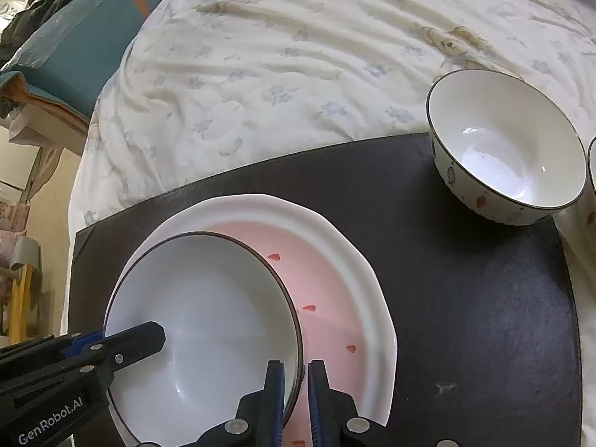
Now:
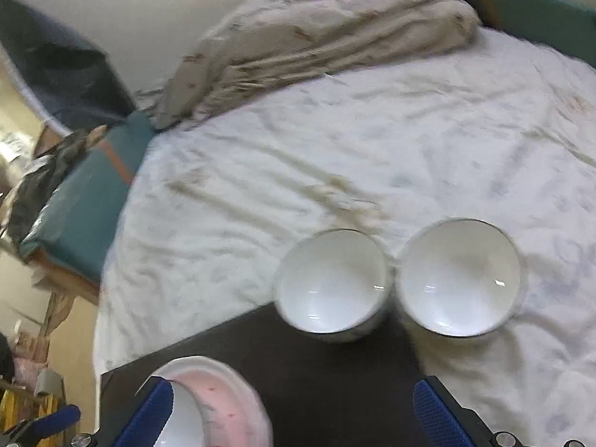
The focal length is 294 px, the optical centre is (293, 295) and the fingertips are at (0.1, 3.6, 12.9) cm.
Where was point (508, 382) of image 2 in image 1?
out of view
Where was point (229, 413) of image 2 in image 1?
[309, 303]
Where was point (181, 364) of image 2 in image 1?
[218, 208]
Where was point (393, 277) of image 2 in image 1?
[587, 164]
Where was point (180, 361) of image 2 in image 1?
[217, 202]
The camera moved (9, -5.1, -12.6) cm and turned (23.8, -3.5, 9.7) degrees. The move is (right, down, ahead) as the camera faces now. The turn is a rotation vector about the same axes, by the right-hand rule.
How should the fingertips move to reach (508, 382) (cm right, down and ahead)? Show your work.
Match in image 1: out of view, so can't triangulate
Depth by eye ≈ 18.6 cm
Right of the camera ≈ 17.7 cm
Down from the camera ≈ 7.1 cm
From the fingertips = (right, down, depth) − fingertips = (17.7, 7.1, 18.6) − (0.1, 3.6, 12.9) = (17.6, 3.5, 5.7) cm
Is that point where the fingertips would close? no
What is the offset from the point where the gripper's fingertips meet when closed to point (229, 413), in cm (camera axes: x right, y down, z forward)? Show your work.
Match in image 1: (309, 303)
Lens distortion: small
Corrected for the turn = (309, 303) rotated by (-23.8, 3.5, -9.7) degrees = (342, 429)
Parallax in x = 342 − 229 = 113 px
Pixels from centre = 342 − 293 = 49 px
Depth = (focal length × move right − pixels from centre × move ahead) ÷ parallax = (294 × 9 − 49 × (-12.6)) ÷ 113 = (2646 − (-617.4)) ÷ 113 = 3263.4 ÷ 113 = 28.9 cm
Right of the camera ≈ -6.7 cm
Down from the camera ≈ 12.5 cm
From the fingertips = (right, down, depth) − fingertips = (-6.7, 12.5, 28.9) − (0.1, 3.6, 12.9) = (-6.8, 8.9, 16.0) cm
Is that point where the fingertips would close? no
